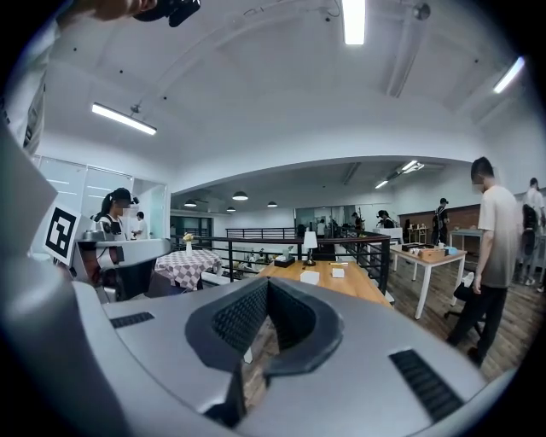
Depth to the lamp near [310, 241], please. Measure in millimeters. 1368
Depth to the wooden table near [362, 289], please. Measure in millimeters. 723
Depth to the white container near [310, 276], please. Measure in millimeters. 951
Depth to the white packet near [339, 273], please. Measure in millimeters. 989
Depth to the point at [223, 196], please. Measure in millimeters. 7204
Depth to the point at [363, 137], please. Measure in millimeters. 1540
